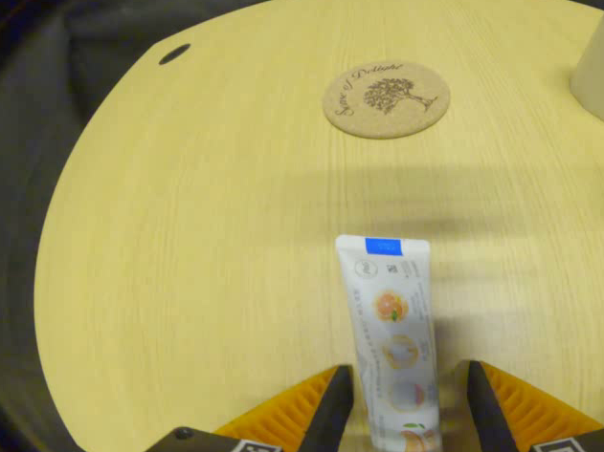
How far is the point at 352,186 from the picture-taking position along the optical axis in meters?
0.176

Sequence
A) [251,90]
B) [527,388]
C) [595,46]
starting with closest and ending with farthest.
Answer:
[527,388], [595,46], [251,90]

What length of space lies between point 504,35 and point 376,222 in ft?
0.860

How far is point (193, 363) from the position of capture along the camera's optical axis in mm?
168

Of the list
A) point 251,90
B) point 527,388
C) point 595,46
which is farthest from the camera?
point 251,90

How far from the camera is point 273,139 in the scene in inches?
8.29

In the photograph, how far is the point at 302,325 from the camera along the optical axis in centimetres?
15.5

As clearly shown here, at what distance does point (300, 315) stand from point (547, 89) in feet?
0.854

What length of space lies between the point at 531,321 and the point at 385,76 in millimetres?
217

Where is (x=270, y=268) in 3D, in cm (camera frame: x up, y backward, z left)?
(-2.6, -17.3, 1.9)

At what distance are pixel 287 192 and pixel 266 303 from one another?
0.075m

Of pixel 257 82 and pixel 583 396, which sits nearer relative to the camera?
pixel 583 396

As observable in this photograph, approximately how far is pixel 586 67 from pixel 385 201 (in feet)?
0.675

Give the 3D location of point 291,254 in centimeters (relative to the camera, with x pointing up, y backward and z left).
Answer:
(-1.8, -17.2, 0.6)

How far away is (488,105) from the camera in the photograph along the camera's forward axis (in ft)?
0.562

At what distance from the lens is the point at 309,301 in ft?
0.520

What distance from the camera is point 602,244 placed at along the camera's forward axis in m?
0.112

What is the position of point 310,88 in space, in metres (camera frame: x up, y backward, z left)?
(0.123, -0.224, 0.002)

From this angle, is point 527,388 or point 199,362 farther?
point 199,362

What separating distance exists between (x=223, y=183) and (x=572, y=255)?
0.227 m

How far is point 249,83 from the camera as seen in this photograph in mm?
252

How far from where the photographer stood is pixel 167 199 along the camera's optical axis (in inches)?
8.83

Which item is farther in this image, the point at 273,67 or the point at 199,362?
the point at 273,67
